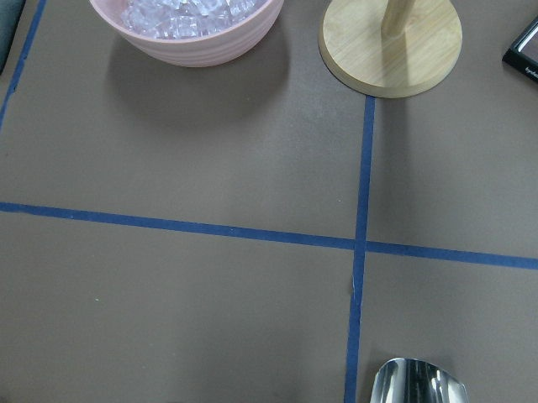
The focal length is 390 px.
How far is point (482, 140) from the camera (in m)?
0.39
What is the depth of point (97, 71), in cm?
44.0
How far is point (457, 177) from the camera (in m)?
0.38
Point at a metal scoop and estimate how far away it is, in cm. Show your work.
Location: (404, 379)
Edge pixels: (375, 380), (456, 380)
Size in the image = 456 - 375 = 81 px
Real size ≈ 6.7 cm
Depth = focal length × real size / size in the image = 390 × 6.7 / 81 = 32.3 cm
